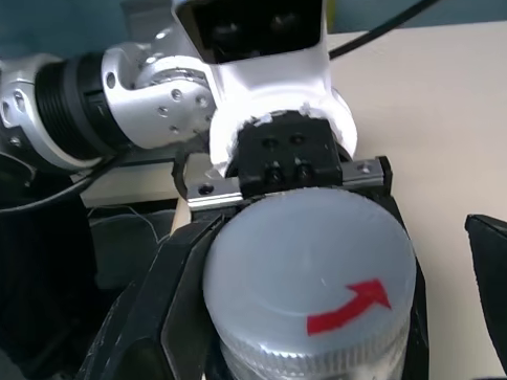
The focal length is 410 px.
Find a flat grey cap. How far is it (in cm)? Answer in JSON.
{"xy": [309, 268], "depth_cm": 10.3}
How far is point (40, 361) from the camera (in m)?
0.789
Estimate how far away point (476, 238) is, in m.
0.117
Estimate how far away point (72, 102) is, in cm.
20.2
